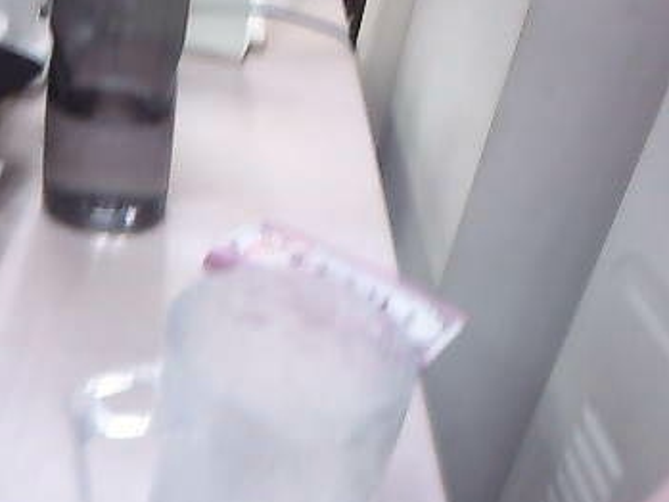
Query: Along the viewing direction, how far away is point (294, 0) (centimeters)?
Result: 93.4
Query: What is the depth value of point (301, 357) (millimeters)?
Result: 276
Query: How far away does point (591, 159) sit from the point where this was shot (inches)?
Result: 18.6
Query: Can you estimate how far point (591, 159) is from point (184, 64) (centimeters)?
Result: 37.6
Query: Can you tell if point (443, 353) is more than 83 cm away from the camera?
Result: No
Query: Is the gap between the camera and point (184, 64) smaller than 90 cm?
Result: Yes
